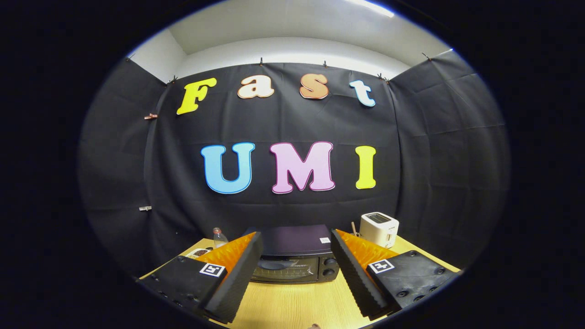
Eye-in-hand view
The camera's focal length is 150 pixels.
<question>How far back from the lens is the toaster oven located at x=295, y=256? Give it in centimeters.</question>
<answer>That's 34.7 cm.</answer>
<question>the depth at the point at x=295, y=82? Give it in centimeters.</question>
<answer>About 85.1 cm.</answer>
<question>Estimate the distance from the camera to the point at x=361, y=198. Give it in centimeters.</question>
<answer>Close to 87.1 cm.</answer>
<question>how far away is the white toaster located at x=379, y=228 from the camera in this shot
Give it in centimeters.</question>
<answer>It's 51.2 cm away.</answer>
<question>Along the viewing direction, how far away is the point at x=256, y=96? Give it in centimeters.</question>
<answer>It's 82.1 cm away.</answer>
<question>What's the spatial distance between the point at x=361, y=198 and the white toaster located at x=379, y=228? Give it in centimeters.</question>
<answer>Approximately 37.4 cm.</answer>
